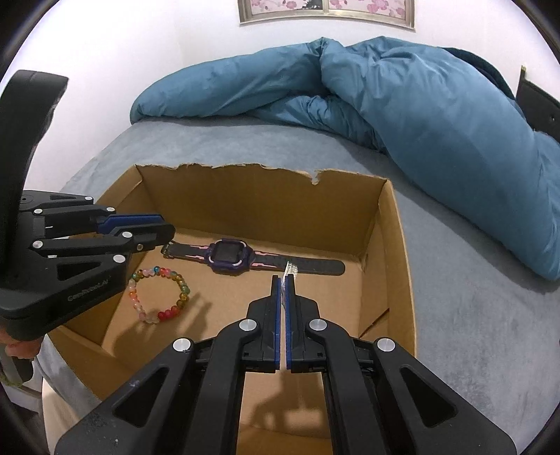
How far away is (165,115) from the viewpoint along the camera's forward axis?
2.039ft

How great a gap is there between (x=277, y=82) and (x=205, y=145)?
0.247 meters

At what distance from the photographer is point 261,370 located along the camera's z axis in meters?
0.067

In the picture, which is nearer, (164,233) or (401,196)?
(164,233)

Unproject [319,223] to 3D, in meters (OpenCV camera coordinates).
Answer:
(0.036, -0.007, 0.227)

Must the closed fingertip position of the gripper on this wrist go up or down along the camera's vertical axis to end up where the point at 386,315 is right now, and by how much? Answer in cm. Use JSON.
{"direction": "down", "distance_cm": 2.1}

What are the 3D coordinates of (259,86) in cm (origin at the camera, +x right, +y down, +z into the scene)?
(-7.0, -37.5, 47.2)

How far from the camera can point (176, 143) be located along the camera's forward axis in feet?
1.690

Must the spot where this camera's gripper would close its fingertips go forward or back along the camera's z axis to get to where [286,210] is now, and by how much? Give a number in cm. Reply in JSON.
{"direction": "forward", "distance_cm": 9.6}

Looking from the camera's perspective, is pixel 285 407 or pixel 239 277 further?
pixel 239 277

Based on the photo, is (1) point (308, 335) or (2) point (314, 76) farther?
(2) point (314, 76)

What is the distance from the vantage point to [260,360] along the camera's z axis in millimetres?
65

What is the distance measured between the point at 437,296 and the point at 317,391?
0.178 m

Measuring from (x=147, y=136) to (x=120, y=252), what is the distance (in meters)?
0.677

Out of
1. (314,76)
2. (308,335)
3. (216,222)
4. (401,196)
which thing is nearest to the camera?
(308,335)

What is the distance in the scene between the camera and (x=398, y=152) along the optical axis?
1.015ft

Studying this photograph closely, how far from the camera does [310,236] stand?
0.804 ft

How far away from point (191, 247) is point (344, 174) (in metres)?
0.204

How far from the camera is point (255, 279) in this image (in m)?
0.238

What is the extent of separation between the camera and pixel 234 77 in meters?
0.458

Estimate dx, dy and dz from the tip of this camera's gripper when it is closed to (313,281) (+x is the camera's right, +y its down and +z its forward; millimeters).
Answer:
(30, 20, 104)

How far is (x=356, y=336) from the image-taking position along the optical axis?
0.625ft

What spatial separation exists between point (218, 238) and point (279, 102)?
0.439 m

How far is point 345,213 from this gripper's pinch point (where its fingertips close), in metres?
0.113

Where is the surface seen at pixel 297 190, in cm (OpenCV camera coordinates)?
(1.1, -3.8, 20.3)

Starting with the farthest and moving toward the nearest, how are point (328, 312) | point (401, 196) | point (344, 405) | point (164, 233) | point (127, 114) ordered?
point (127, 114)
point (401, 196)
point (328, 312)
point (164, 233)
point (344, 405)
